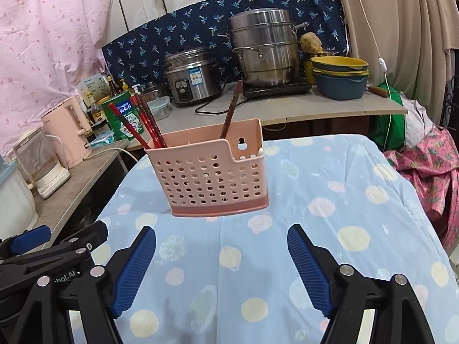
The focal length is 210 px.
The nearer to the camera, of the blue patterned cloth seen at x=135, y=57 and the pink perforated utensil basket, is the pink perforated utensil basket.
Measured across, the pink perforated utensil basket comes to 0.178 m.
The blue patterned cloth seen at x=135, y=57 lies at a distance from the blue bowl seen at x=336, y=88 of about 1.115 m.
